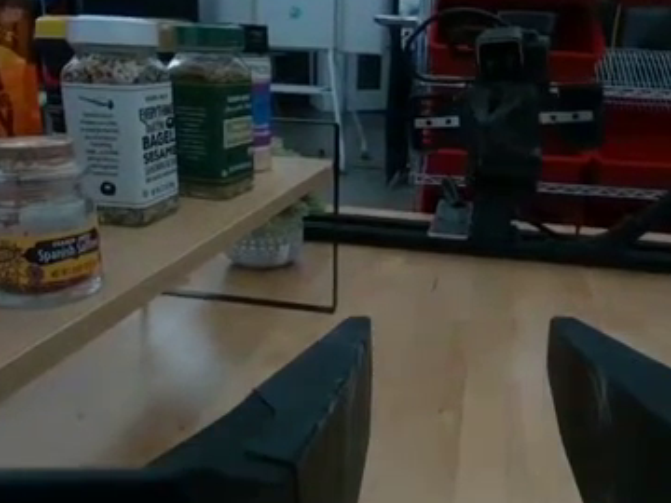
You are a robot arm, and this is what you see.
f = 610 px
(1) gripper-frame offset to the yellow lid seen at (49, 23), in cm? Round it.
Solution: Shift 22 cm to the left, 6 cm up and 28 cm forward.
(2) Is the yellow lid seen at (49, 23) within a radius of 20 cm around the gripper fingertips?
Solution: no
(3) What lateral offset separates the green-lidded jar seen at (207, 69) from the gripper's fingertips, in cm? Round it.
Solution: 13 cm to the left or so.
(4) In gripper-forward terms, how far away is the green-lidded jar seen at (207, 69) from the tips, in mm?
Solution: Roughly 268 mm.
